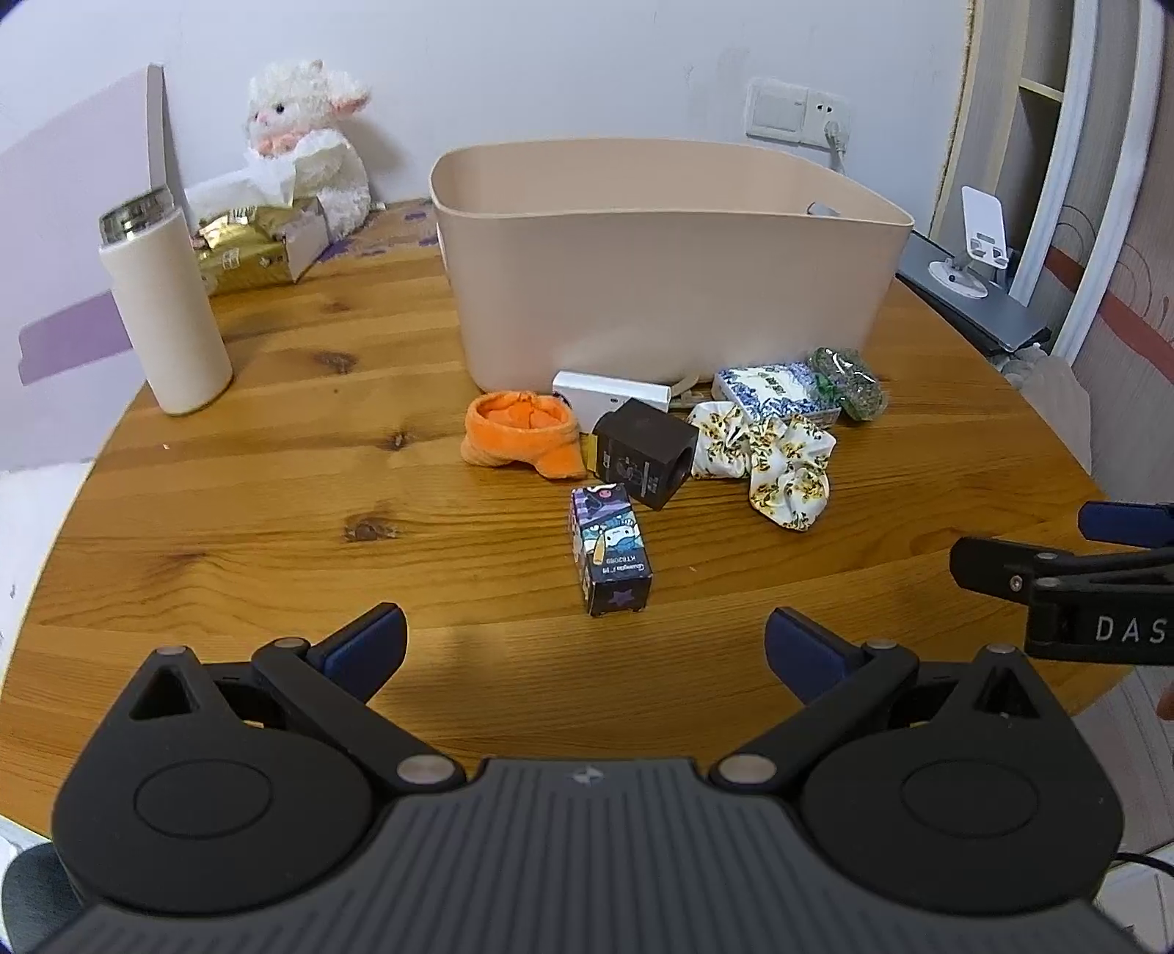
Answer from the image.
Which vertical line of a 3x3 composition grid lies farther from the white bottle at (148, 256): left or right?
right
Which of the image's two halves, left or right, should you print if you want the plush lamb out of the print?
right
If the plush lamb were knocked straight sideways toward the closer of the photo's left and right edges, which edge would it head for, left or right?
left
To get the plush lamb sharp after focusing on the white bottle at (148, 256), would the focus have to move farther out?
yes
